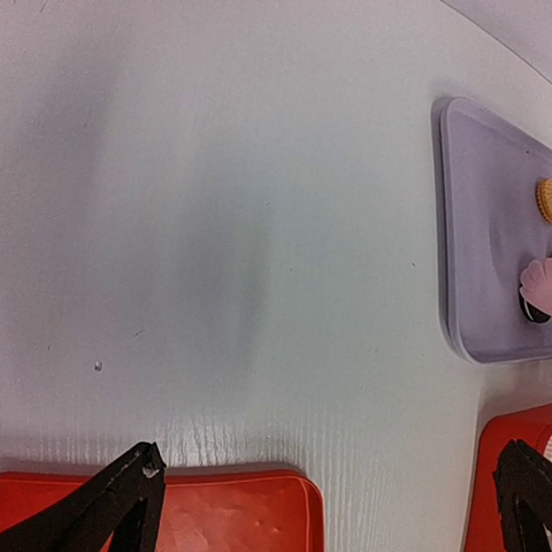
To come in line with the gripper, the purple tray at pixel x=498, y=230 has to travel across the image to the left.
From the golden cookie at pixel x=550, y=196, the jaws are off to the left as seen in the photo.
